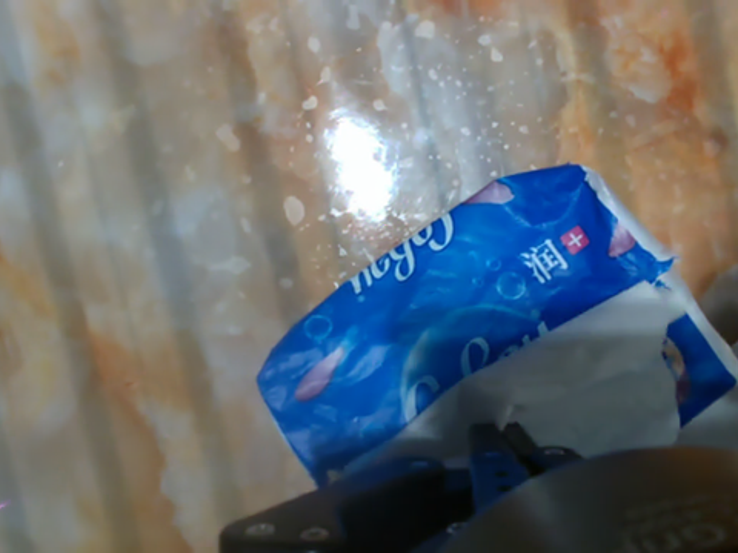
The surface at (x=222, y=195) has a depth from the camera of 28.4 cm.
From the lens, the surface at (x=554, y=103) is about 27.6 cm away.
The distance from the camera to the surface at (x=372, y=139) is 28.0 cm.
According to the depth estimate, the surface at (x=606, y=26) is 27.4 cm from the camera.
